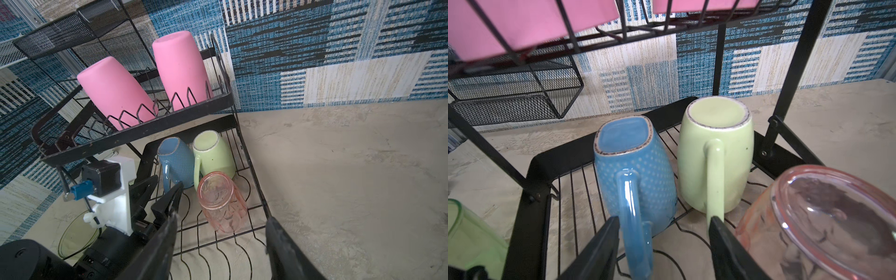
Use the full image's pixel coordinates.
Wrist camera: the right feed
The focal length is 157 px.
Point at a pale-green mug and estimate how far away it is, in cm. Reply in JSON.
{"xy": [714, 154], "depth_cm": 12.9}
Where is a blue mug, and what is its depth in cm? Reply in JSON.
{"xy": [634, 164], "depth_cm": 11.9}
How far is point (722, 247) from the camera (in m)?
0.077
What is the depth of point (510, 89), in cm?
37.6
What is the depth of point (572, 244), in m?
0.177
